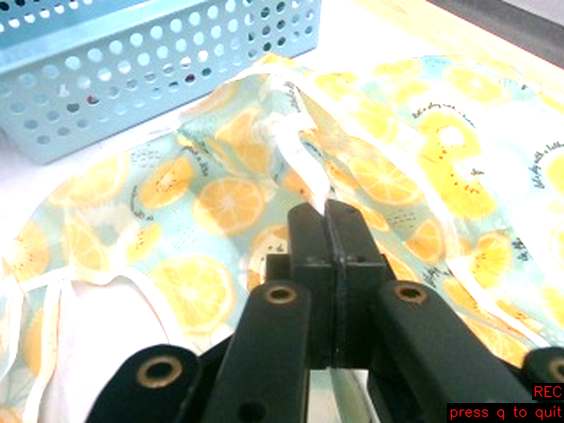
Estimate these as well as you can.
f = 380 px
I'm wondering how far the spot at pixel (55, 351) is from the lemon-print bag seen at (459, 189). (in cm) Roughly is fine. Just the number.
26

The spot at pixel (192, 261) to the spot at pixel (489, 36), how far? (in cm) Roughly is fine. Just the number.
39

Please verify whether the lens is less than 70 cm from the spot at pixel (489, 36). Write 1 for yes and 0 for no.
1

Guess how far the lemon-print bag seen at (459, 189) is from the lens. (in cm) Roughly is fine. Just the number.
24

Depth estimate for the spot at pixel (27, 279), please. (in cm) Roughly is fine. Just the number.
23

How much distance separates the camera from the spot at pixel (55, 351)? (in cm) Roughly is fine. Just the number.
21

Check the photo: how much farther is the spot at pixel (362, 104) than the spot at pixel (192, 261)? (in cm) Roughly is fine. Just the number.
4

